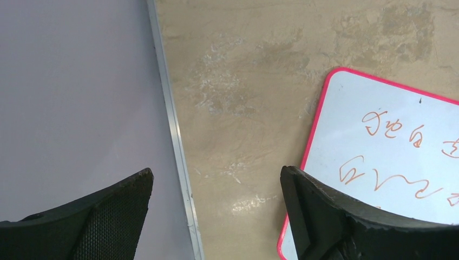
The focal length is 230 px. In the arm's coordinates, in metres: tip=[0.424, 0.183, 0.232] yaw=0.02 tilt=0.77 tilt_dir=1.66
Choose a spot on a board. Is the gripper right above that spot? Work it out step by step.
Board: at (381, 154)
Going straight down, the gripper lands at: (235, 136)
Gap right in the picture ≈ 0.225 m
Gap up in the picture ≈ -0.024 m
Picture right, in the arm's axes = (cos(yaw), sin(yaw)) = (cos(0.02), sin(0.02)) = (1.000, 0.020)
Picture up, in the arm's axes = (-sin(yaw), cos(yaw)) = (-0.020, 1.000)
Move = gap right × picture right + gap up × picture up = 0.225 × (1.000, 0.020) + (-0.024) × (-0.020, 1.000) = (0.225, -0.019) m
New position = tip + move = (0.424, 0.183) + (0.225, -0.019) = (0.649, 0.164) m
Length of the move = √(0.225² + (-0.019)²) = 0.226 m
Lined up (within 0.02 m)? 0.226 ≥ 0.02, so no
